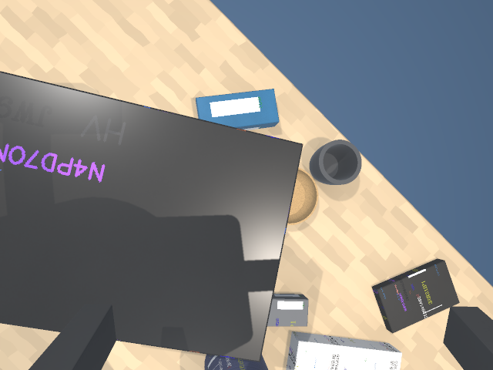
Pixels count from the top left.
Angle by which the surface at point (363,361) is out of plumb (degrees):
90 deg
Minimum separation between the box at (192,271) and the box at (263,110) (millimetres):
38 mm
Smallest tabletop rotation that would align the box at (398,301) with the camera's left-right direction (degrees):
20 deg
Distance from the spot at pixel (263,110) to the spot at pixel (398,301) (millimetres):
277 mm
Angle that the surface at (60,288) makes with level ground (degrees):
0 deg
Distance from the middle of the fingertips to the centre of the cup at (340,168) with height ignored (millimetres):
153 mm
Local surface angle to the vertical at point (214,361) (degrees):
0 deg
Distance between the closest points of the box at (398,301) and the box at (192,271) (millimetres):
188 mm
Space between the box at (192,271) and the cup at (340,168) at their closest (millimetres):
84 mm
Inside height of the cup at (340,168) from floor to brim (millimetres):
43 mm
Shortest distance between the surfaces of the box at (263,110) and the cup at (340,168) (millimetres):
54 mm
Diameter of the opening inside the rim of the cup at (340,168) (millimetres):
40 mm
